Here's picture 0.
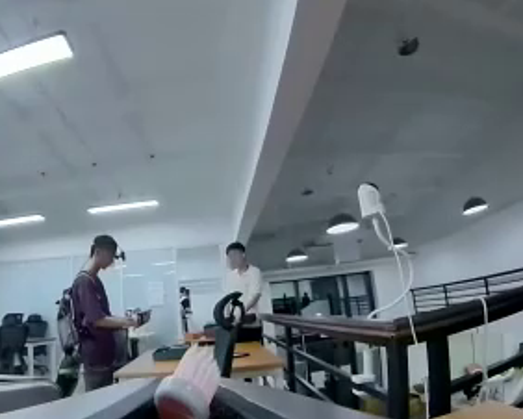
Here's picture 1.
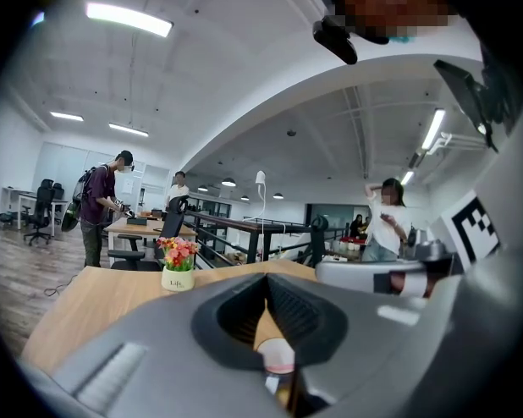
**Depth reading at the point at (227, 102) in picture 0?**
327 centimeters

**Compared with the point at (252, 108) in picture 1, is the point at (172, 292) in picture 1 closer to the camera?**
yes

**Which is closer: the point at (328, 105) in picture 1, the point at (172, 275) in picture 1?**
the point at (172, 275) in picture 1

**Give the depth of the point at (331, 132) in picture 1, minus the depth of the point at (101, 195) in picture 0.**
-203 centimeters

